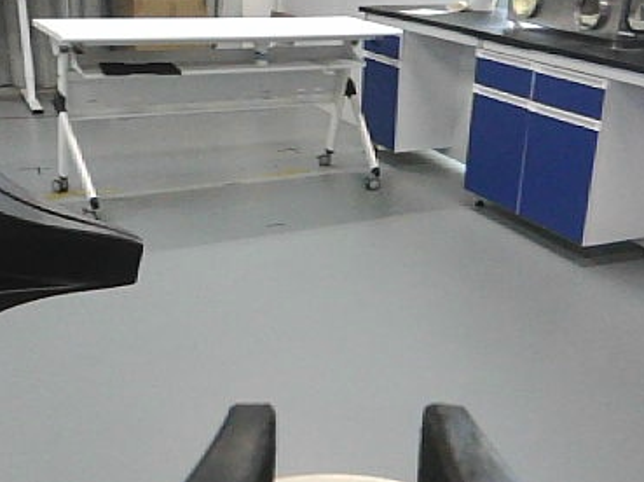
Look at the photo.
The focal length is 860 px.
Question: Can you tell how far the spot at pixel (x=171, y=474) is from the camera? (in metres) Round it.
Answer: The depth is 1.9 meters.

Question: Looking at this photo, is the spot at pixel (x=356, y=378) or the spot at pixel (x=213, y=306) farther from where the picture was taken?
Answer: Looks like the spot at pixel (x=213, y=306).

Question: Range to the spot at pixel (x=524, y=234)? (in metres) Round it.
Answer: 3.4 meters or so.

